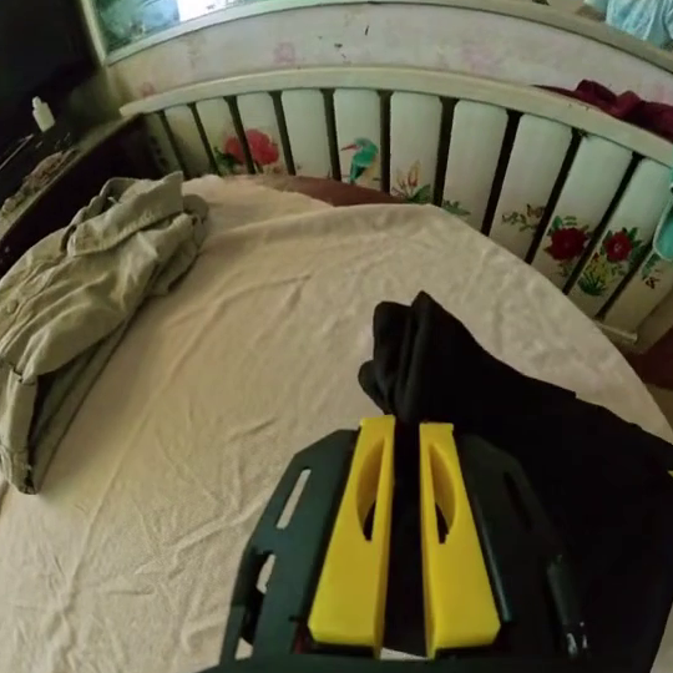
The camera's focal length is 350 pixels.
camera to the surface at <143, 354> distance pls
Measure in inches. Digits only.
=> 14.1
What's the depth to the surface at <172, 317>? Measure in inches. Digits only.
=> 15.0
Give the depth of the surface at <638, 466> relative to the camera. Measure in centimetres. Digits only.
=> 19.7
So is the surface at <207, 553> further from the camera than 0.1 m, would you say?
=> Yes
